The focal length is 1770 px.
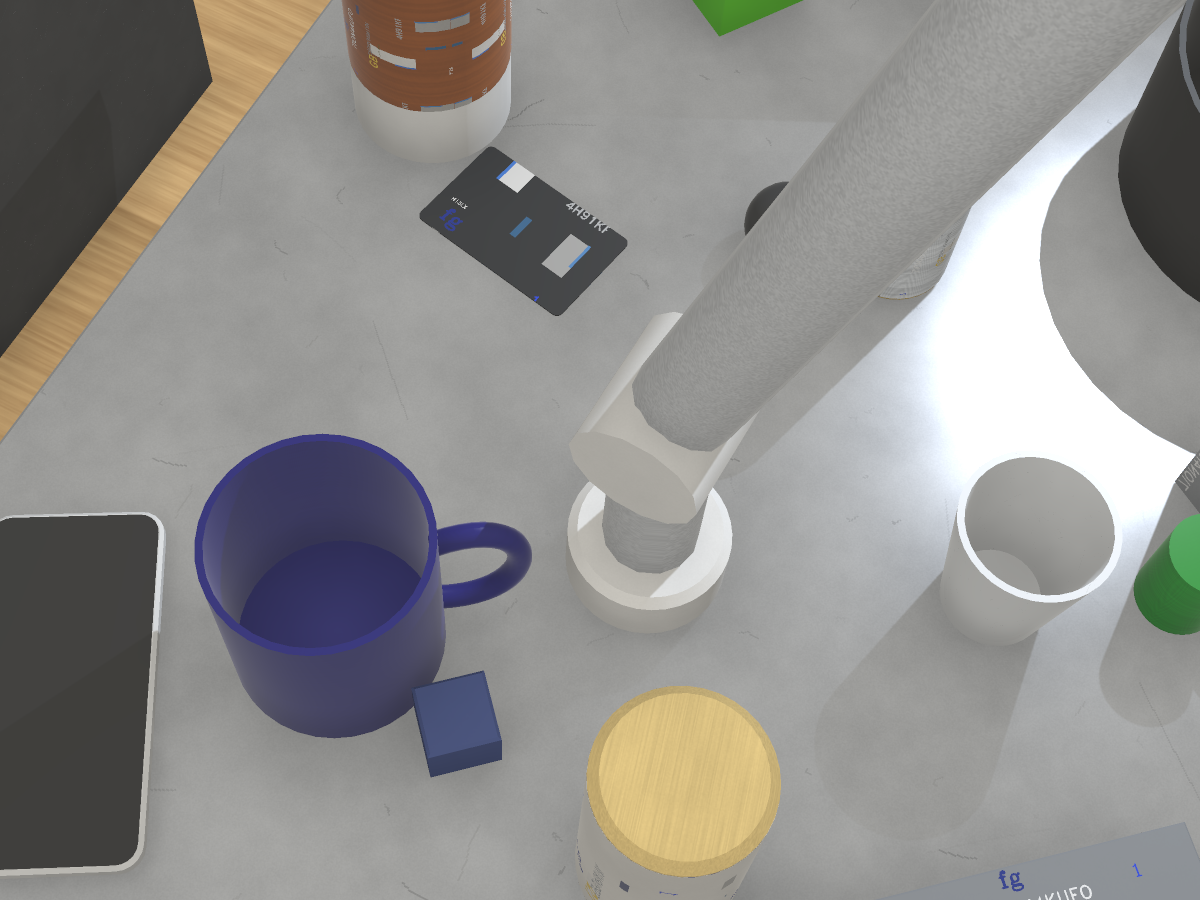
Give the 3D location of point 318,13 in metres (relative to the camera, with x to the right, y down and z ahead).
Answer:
(-0.263, -0.408, 1.649)

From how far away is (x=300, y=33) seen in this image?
1.638 m

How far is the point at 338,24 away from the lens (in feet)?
2.887

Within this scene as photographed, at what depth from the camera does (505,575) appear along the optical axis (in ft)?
2.324

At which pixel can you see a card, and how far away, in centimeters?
(523,230), 83.0 centimeters

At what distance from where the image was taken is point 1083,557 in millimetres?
718

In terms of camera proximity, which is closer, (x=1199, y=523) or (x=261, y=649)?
(x=261, y=649)

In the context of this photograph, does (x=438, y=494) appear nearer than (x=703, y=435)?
No

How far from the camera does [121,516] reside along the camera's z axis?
2.456ft

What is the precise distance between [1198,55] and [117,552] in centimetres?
56.9

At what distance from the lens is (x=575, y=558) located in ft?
2.375

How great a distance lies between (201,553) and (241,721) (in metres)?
0.104

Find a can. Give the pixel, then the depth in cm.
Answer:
[675, 798], 59.0 cm

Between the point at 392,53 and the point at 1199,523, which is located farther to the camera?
the point at 392,53

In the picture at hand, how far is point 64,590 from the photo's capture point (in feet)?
2.404

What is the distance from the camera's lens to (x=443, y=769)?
707mm

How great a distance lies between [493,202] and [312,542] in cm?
19.3

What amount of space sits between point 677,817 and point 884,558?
21.7 centimetres

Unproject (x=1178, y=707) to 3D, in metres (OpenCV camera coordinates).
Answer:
(0.243, 0.108, 0.741)
